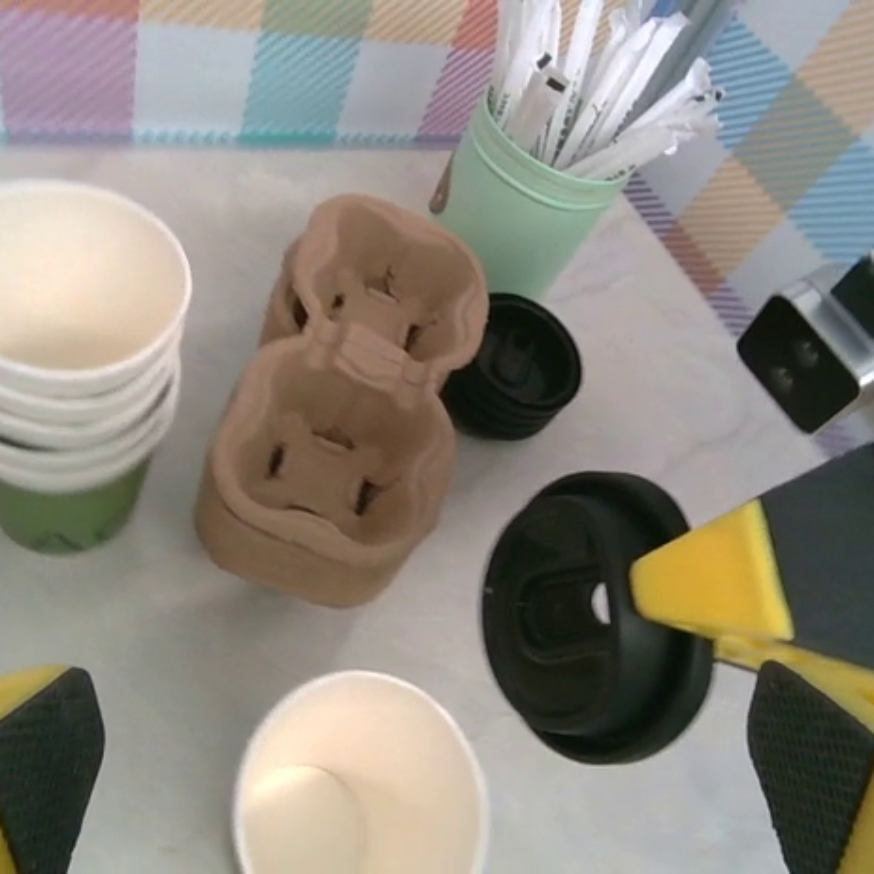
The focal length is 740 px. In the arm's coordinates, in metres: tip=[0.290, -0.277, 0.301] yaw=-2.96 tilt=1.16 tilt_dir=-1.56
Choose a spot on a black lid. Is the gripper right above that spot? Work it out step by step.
Black lid: at (598, 616)
Going straight down, the gripper lands: below the picture
Gap right in the picture ≈ 0.087 m
Gap up in the picture ≈ 0.061 m
Picture right, in the arm's axes = (cos(yaw), sin(yaw)) = (cos(-2.96), sin(-2.96)) = (-0.984, -0.181)
Picture up, in the arm's axes = (-sin(yaw), cos(yaw)) = (0.181, -0.984)
Move = gap right · picture right + gap up · picture up = 0.087 · (-0.984, -0.181) + 0.061 · (0.181, -0.984) = (-0.075, -0.076) m
Target = tip + move = (0.290, -0.277) + (-0.075, -0.076) = (0.215, -0.353) m
Distance to move = √((-0.075)² + (-0.076)²) = 0.107 m
Lined up (within 0.02 m)? 0.107 ≥ 0.02, so no
